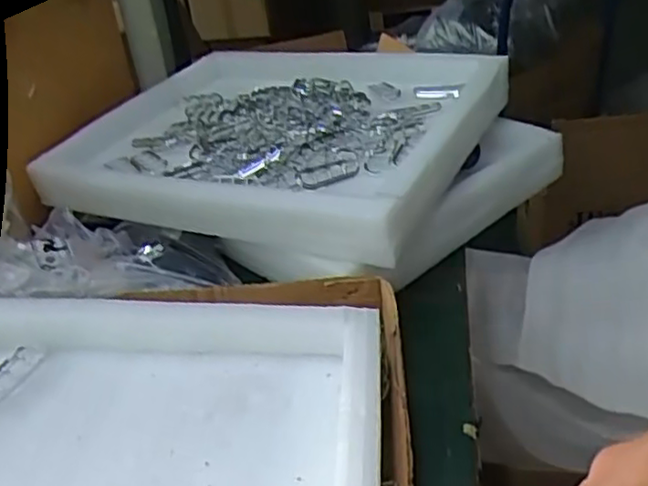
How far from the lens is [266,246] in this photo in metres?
0.512

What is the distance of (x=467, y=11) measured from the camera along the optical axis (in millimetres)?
1801

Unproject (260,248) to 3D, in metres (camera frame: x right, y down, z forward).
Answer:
(-0.049, 0.005, 0.519)

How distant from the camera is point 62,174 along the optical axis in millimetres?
564

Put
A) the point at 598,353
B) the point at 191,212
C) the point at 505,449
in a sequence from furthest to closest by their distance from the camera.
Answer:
the point at 598,353
the point at 505,449
the point at 191,212

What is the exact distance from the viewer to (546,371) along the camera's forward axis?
953 millimetres

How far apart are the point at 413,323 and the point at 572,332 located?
0.546 m

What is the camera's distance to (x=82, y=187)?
55.8 cm

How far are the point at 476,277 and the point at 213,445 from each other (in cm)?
80.9

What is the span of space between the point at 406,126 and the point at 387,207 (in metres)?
0.157

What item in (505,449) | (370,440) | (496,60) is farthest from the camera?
(505,449)

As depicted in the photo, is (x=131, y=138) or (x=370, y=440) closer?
(x=370, y=440)

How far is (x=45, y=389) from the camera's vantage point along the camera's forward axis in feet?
1.285

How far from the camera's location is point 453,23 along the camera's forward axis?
6.044 ft

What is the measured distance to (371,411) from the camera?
33.1cm

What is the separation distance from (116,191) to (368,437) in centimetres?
32.4

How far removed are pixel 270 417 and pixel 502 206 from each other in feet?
0.993

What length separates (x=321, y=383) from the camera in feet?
1.270

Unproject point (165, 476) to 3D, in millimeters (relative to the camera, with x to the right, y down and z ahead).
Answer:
(-79, 116, 339)

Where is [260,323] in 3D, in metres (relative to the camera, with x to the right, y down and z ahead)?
(-0.038, 0.049, 0.408)

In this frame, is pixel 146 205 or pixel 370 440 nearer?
pixel 370 440

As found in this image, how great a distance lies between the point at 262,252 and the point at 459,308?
15.5 centimetres

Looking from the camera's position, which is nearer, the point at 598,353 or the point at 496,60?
the point at 496,60
